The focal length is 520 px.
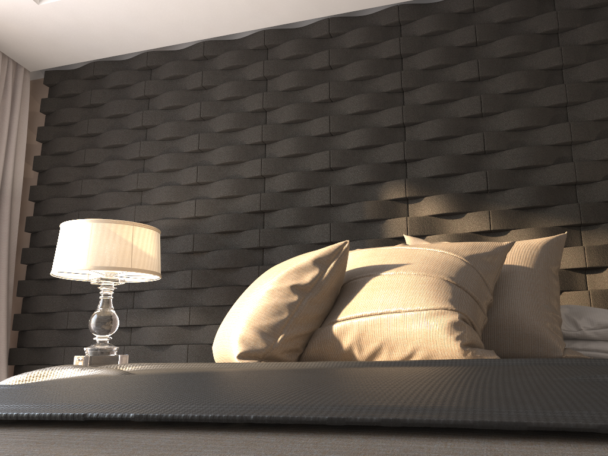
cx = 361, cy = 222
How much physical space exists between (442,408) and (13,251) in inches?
136

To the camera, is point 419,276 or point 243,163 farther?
point 243,163

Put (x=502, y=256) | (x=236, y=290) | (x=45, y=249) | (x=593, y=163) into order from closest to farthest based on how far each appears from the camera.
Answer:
(x=502, y=256), (x=593, y=163), (x=236, y=290), (x=45, y=249)

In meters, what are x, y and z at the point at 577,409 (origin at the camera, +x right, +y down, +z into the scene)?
(0.23, 0.20, 0.55)

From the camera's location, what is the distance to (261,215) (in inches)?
113

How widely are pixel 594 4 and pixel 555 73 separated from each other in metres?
0.39

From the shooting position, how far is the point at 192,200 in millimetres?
2952

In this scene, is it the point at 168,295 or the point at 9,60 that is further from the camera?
the point at 9,60

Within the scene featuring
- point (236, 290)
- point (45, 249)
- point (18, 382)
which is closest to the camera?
point (18, 382)

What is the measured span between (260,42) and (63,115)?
1400 mm

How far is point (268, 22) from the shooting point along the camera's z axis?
119 inches

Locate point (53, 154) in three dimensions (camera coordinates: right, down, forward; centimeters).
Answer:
(-196, -44, 332)

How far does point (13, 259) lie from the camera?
3.22 m

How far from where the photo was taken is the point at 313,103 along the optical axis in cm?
290

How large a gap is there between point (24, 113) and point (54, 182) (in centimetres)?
59

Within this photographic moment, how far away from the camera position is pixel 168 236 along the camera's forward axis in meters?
2.96

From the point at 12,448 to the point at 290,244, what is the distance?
7.15 feet

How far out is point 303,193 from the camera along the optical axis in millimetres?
2812

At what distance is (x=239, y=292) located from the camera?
2767 millimetres

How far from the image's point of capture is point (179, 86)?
3191mm

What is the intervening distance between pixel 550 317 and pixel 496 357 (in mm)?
412

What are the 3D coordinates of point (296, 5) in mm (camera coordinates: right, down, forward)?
(-355, -1192, 2867)

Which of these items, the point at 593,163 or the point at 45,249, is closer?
the point at 593,163
